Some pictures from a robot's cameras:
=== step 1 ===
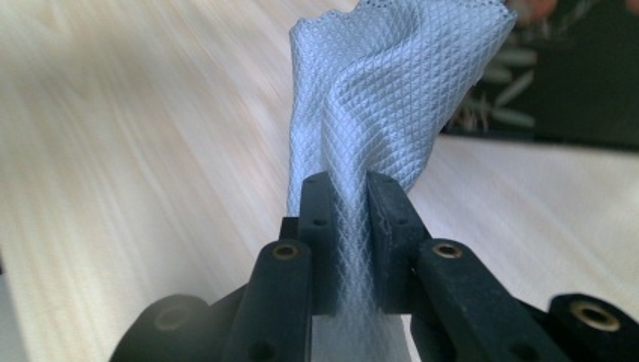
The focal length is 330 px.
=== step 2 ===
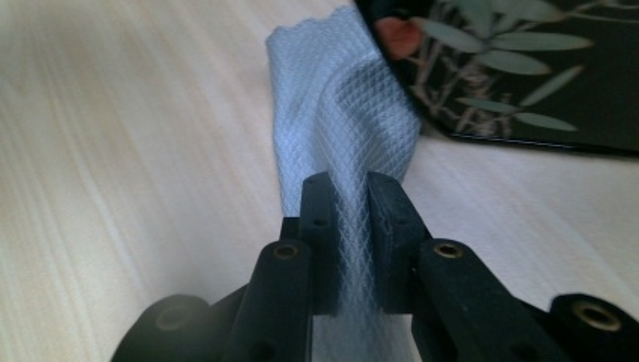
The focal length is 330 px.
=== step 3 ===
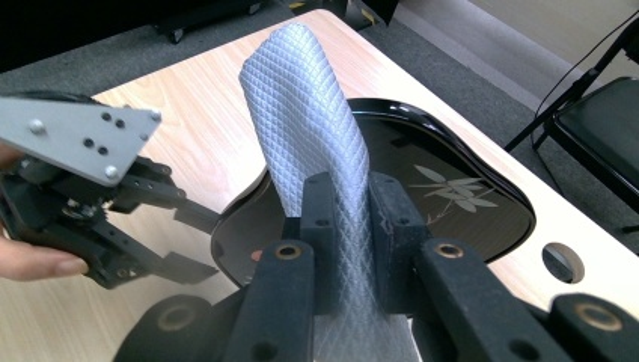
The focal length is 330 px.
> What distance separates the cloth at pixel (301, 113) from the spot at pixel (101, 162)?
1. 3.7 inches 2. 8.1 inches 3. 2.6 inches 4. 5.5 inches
4.
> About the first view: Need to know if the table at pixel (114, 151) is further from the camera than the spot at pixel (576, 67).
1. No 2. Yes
2.
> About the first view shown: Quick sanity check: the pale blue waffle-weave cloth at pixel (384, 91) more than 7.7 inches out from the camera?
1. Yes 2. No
2.
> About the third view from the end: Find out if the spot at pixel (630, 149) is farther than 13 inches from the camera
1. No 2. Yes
1.
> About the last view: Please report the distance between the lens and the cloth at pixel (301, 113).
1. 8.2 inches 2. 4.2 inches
2.
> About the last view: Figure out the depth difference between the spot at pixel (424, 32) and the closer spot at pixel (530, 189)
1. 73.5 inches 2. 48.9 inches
2.
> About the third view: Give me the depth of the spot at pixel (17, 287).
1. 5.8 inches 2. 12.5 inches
2.
